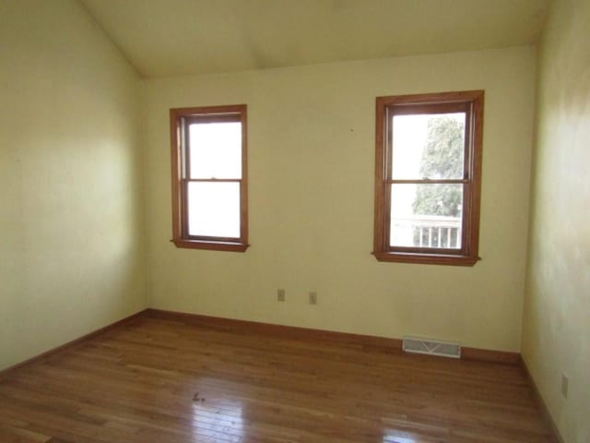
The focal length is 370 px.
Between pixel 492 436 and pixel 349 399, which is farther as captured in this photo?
pixel 349 399

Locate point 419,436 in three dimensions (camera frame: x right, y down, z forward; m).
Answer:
(0.73, 1.24, 2.12)

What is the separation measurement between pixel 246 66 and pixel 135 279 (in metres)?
2.51

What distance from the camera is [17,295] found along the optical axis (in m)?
2.80

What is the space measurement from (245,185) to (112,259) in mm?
1533

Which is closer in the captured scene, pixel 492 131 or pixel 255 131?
pixel 492 131

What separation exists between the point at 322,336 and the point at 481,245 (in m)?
1.65

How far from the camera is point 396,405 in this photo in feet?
7.97

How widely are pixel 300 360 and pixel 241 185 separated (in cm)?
175

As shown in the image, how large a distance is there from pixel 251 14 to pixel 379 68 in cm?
118

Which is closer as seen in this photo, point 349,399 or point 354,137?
point 349,399

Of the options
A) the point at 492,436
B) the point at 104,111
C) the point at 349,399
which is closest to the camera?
the point at 492,436

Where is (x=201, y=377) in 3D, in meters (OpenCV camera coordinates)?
(-0.72, 1.19, 2.80)

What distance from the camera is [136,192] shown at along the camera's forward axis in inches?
155

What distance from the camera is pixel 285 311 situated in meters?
3.64

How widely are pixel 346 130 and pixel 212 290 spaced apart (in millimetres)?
2123

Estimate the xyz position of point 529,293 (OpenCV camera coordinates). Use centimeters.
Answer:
(182, 56, 284)

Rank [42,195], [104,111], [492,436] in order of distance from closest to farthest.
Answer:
[492,436] < [42,195] < [104,111]

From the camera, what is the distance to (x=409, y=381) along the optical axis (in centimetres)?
276

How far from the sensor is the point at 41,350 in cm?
300

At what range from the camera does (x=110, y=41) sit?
3.54 meters

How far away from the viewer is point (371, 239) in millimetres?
3338

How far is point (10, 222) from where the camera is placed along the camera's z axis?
2736mm
